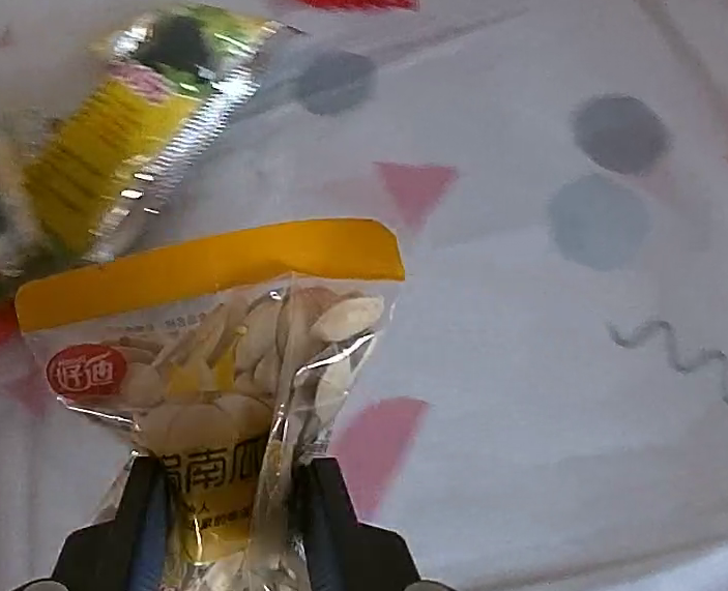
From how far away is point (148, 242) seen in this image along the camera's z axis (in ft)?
0.705

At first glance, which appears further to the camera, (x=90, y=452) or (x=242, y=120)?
(x=242, y=120)

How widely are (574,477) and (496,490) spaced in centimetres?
2.1

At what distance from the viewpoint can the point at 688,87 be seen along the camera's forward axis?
7.48 inches

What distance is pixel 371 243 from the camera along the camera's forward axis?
4.75 inches

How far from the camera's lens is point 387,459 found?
0.547 feet

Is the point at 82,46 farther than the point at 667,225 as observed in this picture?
Yes

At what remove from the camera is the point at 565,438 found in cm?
15.8

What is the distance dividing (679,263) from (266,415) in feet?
0.424

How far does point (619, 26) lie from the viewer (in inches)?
8.12

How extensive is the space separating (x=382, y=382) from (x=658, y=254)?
0.089 metres

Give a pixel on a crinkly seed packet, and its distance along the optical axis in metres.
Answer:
(223, 350), 0.110 metres

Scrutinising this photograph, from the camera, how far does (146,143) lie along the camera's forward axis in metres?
0.202

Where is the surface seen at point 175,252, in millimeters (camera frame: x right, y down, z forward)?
(-36, -8, 118)

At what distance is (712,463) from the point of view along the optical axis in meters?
0.145

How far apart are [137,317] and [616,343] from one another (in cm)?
12.4

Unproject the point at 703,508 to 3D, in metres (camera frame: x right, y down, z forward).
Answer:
(0.091, 0.053, 0.141)

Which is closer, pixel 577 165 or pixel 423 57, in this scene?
pixel 577 165
